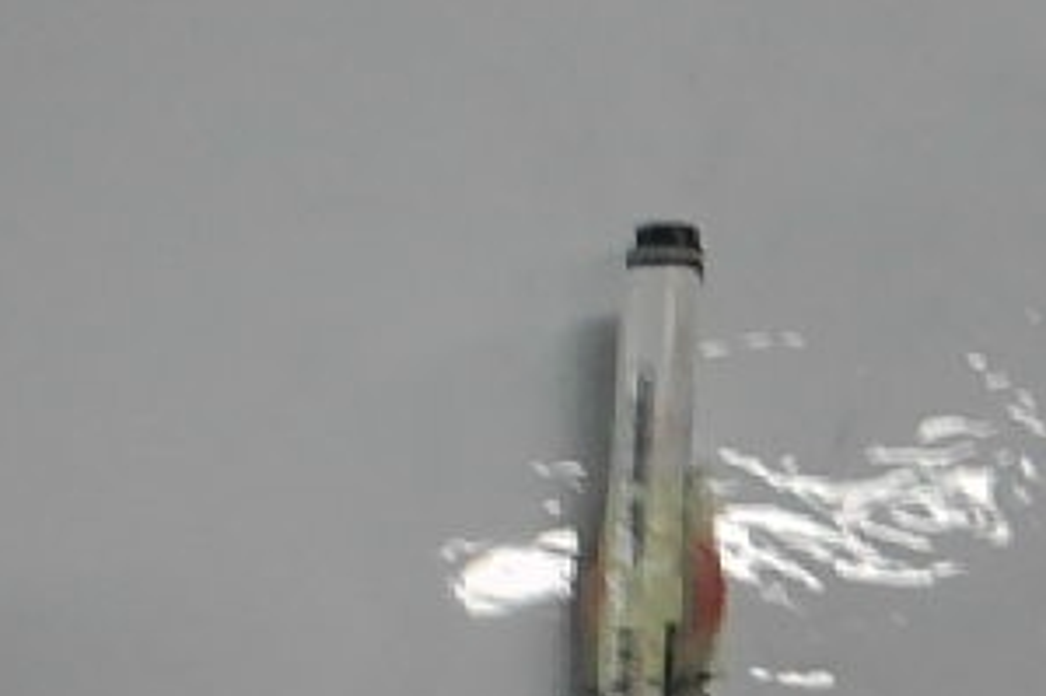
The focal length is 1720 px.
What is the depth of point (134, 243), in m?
0.353
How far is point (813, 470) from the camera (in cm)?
35.8
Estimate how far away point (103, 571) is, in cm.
35.2
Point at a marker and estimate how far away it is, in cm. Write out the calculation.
Position in the image: (655, 396)
Endpoints: (599, 564), (683, 567)
Size in pixels = sqrt((683 - 599)^2 + (567 - 564)^2) = 84 px
Real size ≈ 1.6 cm
Distance from the camera = focal length * real size / size in pixels = 1720 * 1.6 / 84 = 32.8 cm
